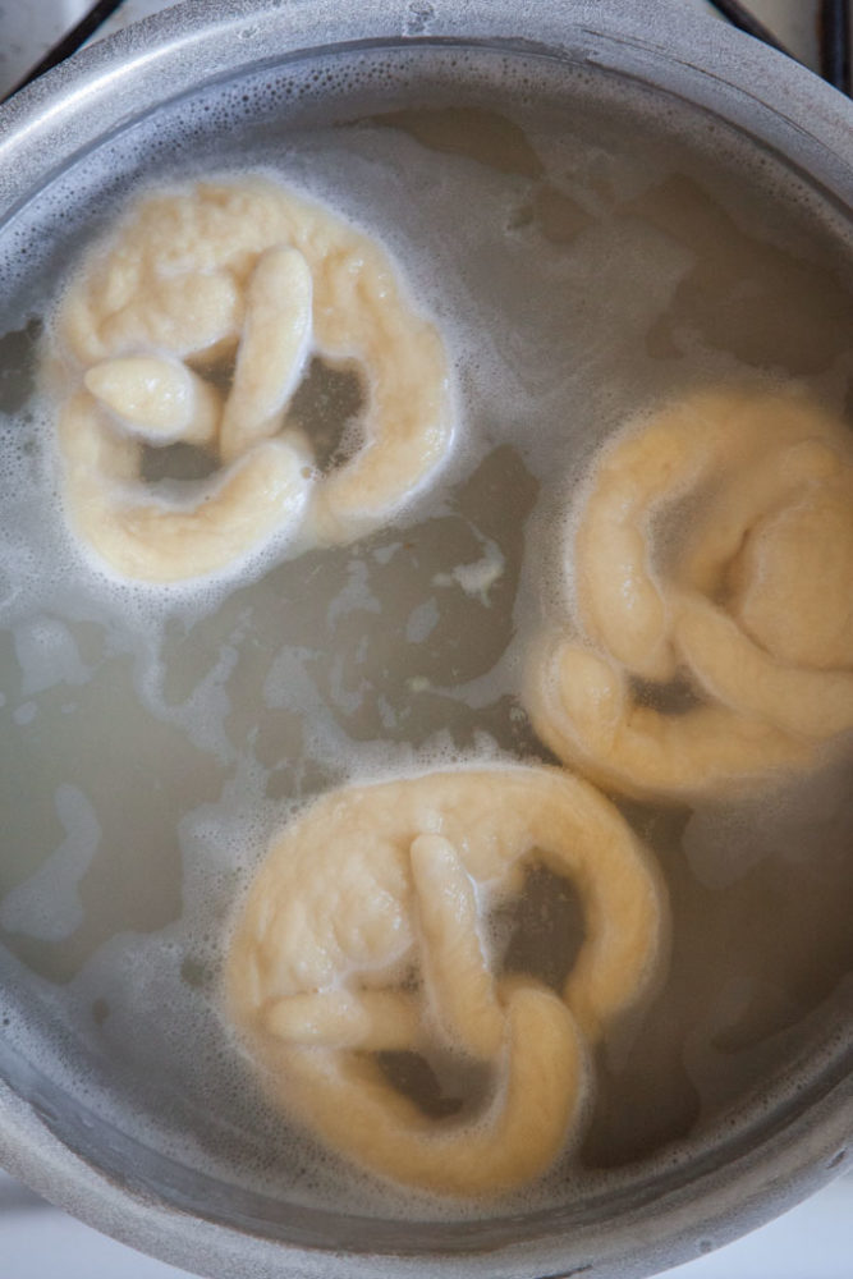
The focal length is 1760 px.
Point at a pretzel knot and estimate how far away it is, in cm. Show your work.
Position in the image: (434, 970)
Endpoints: (307, 1127), (591, 789)
Apparent size = √((591 - 307)² + (1127 - 789)²) = 441 px
Actual size ≈ 10.5 cm
Distance from the camera = focal length × actual size / apparent size = 1760 × 10.5 / 441 = 41.9 cm
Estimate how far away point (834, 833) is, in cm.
42.4
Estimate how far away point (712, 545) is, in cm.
43.3
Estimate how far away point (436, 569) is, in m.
0.438
